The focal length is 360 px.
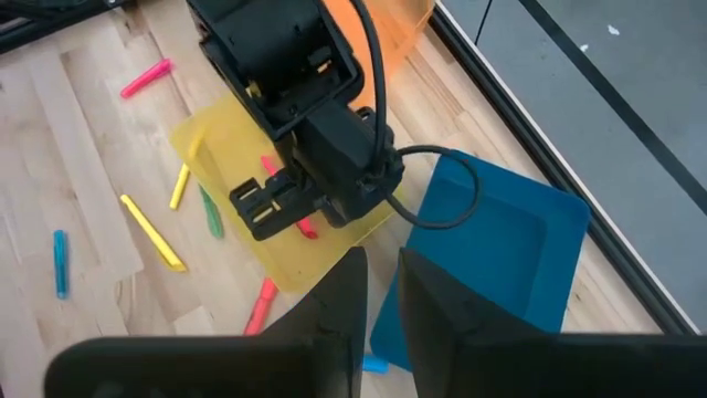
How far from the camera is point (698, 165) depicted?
4.715ft

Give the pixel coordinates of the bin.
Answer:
(222, 145)

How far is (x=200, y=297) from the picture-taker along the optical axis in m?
0.448

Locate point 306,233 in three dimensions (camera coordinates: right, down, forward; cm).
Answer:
(-5.8, 4.2, 46.7)

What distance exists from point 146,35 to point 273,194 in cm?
41.0

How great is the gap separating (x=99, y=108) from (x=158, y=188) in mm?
162

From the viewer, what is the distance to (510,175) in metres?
0.433

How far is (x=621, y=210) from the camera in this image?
4.543ft

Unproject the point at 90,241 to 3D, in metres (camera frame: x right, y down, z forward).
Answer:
(-0.343, 0.053, 0.466)

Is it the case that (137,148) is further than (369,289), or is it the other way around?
(137,148)

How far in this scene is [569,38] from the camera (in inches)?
62.71

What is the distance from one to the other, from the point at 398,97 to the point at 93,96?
0.452 m

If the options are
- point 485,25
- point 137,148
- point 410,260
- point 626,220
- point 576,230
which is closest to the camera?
point 410,260

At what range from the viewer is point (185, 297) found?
1.468 ft

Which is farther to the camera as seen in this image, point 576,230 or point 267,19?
point 576,230

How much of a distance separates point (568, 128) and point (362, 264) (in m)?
1.680

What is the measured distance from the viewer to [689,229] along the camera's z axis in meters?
1.368

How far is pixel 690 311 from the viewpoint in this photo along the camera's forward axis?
4.231 feet
